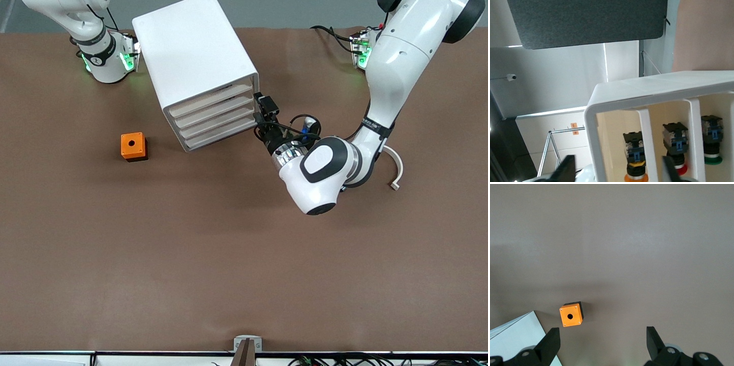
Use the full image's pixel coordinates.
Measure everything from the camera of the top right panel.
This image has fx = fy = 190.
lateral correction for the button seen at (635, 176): right
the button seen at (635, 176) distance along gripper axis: 12.0 centimetres
